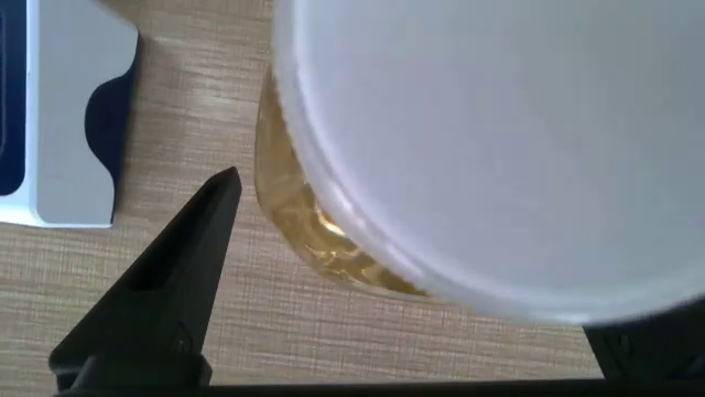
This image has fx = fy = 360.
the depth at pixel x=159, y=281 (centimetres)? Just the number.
7.9
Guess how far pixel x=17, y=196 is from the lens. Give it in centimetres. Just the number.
13.8
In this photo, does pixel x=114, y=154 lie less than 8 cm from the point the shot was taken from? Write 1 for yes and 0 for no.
0
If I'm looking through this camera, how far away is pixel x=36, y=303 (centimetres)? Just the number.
18.3
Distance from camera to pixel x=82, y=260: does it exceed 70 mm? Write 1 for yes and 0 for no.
1
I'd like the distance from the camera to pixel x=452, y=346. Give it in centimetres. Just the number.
18.7
